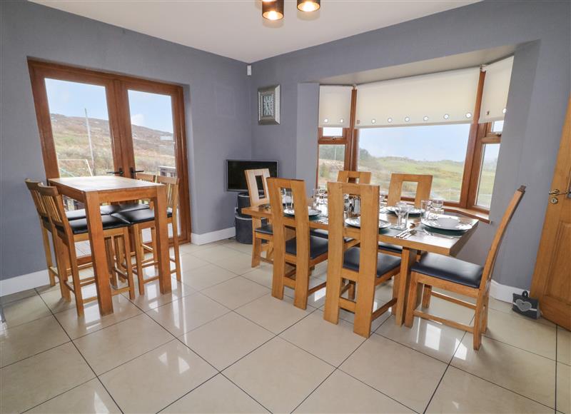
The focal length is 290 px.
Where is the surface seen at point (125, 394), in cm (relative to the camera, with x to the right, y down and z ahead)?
(-86, 100, 155)

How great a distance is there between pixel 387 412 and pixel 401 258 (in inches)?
39.6

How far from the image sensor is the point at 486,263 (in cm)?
178

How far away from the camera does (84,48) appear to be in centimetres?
281

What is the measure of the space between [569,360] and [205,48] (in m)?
4.48

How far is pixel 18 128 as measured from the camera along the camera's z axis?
252 cm

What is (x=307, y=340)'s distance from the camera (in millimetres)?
1996

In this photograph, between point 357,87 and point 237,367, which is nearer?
point 237,367

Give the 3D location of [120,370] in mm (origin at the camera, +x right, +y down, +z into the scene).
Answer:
(-970, 966, 1707)

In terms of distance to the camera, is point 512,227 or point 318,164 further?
point 318,164

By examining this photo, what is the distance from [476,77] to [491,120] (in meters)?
0.54

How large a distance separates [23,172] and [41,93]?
31.4 inches

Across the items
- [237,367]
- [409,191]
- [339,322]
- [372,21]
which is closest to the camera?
[237,367]

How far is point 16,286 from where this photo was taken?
104 inches

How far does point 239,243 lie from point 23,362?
2.55 metres

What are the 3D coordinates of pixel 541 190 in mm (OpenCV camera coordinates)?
(2072, -130, 2344)

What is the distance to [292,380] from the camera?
165cm

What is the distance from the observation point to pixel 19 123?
2.53 metres

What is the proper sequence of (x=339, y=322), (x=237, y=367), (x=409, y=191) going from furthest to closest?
(x=409, y=191) → (x=339, y=322) → (x=237, y=367)

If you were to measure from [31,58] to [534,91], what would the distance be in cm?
430

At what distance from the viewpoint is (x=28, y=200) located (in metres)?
2.65

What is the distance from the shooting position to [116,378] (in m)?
1.65
